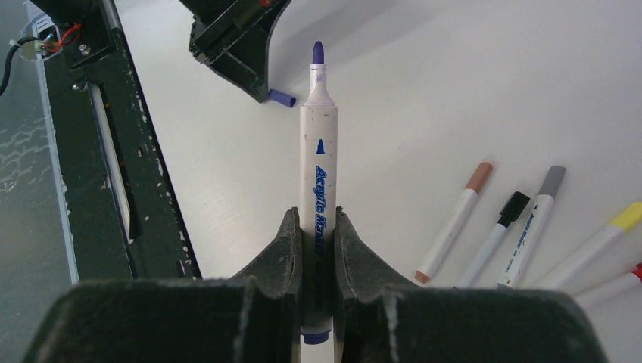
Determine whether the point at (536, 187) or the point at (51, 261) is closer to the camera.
The point at (536, 187)
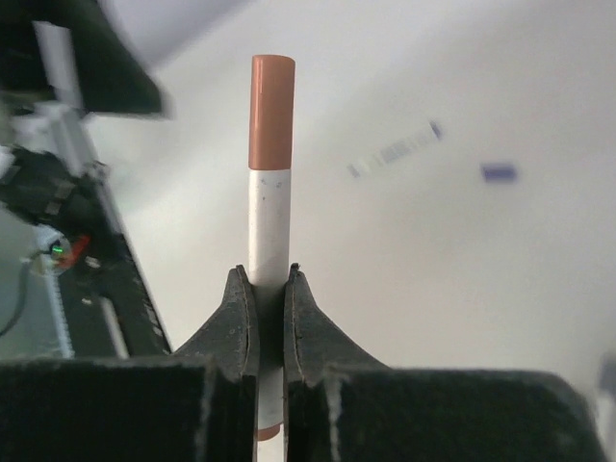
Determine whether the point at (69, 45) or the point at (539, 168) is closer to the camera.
The point at (69, 45)
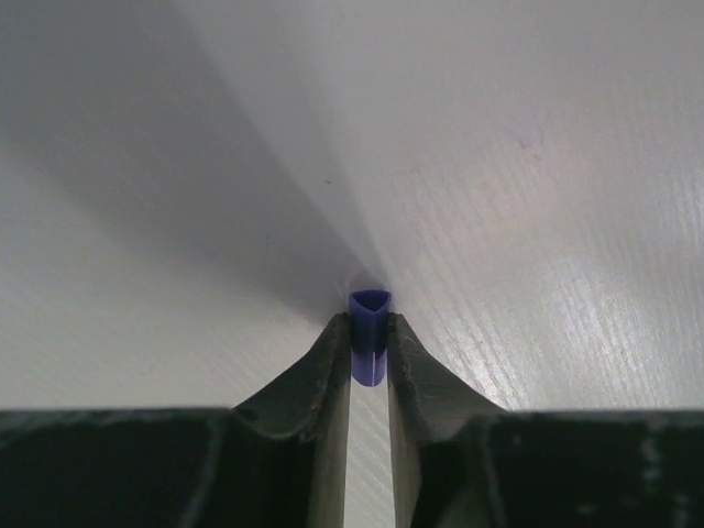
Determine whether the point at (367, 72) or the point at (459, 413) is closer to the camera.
The point at (459, 413)
